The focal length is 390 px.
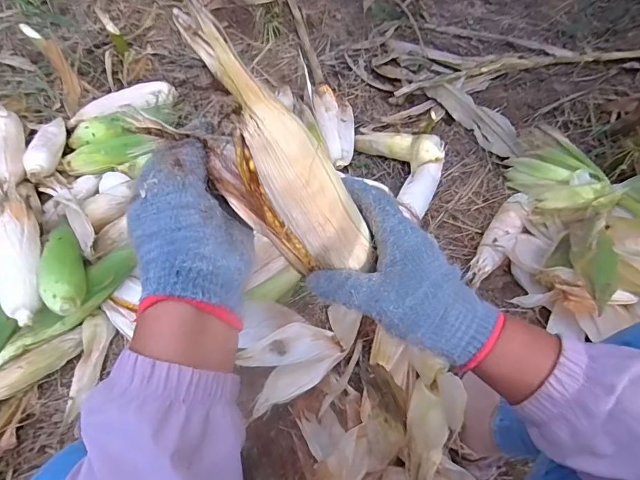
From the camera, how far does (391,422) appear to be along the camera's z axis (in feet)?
1.91

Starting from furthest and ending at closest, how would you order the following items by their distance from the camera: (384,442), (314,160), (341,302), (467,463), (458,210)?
(458,210), (467,463), (384,442), (341,302), (314,160)

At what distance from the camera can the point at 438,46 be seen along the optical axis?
1173 millimetres

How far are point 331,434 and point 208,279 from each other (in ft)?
1.84

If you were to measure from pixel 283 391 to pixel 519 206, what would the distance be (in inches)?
24.71

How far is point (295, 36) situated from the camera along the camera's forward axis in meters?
1.17

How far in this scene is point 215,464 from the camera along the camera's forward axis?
0.734ft

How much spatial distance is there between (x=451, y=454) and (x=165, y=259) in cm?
63.1

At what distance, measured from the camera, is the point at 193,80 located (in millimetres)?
1084

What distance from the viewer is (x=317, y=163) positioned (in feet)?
0.83

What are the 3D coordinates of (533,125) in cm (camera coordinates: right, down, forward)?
(53.0, -28.4, 98.0)

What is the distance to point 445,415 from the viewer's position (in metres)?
0.67

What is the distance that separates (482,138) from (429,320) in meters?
0.85

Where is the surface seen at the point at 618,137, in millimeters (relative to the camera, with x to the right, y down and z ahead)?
(702, -241, 925)

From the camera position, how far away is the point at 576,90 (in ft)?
3.58

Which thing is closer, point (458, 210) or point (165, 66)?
point (458, 210)

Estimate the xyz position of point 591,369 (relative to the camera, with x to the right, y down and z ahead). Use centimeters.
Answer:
(18.8, 9.0, 27.2)

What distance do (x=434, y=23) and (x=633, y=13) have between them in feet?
2.22

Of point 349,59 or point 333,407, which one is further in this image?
point 349,59

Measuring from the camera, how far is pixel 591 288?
27.78 inches

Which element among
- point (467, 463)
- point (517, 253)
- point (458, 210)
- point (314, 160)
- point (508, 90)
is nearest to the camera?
point (314, 160)

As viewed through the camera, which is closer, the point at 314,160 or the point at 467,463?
the point at 314,160

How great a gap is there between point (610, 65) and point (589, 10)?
292 mm
